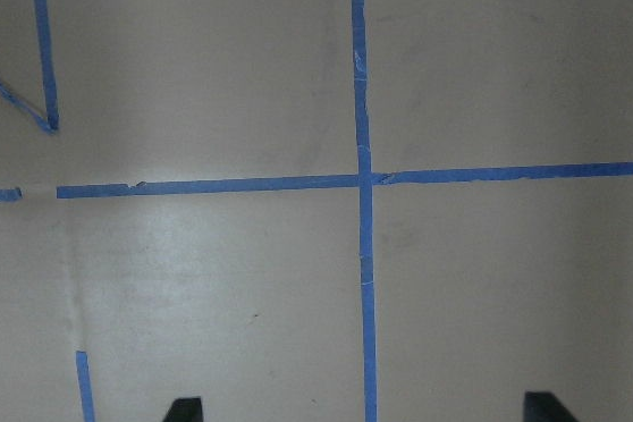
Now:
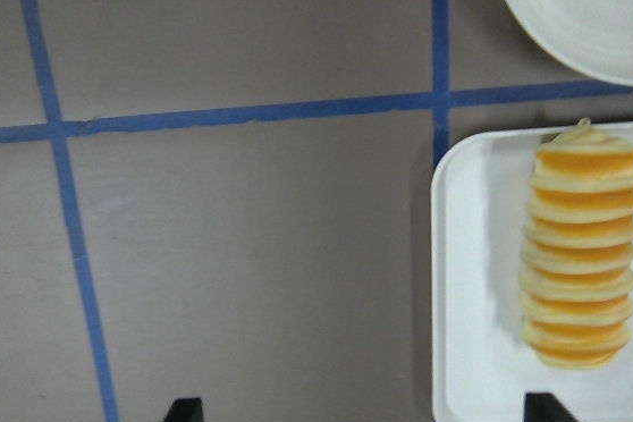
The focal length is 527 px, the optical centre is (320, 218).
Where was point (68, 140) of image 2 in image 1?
[373, 187]
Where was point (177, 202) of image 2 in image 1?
[453, 240]
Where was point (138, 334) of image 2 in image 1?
[404, 349]
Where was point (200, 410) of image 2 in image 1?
on the gripper
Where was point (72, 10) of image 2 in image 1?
[393, 90]
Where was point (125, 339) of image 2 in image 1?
[392, 354]
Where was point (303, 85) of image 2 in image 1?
[566, 151]
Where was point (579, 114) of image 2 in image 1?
out of view
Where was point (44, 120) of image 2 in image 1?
[357, 172]
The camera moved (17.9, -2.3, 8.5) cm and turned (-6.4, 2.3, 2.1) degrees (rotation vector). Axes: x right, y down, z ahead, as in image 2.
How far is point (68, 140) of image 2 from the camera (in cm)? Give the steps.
In image 1: (373, 187)
Lens distortion: small
With the camera's turn undone = (373, 187) rotated by (6.4, -2.3, -2.1) degrees = (350, 126)
Disparity in x = 350 − 68 = 282 px
Pixels from centre = 350 − 320 = 30 px
Depth = (focal length × move right − pixels from centre × move ahead) ÷ disparity = (527 × 17.9 − 30 × 8.5) ÷ 282 = (9433.3 − 255) ÷ 282 = 9178.3 ÷ 282 = 32.5 cm
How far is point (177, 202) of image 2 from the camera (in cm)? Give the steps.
In image 1: (453, 240)
Lens distortion: small
With the camera's turn undone = (453, 240) rotated by (6.4, -2.3, -2.1) degrees = (431, 177)
Disparity in x = 431 − 177 = 254 px
Pixels from centre = 431 − 320 = 111 px
Depth = (focal length × move right − pixels from centre × move ahead) ÷ disparity = (527 × 17.9 − 111 × 8.5) ÷ 254 = (9433.3 − 943.5) ÷ 254 = 8489.8 ÷ 254 = 33.4 cm
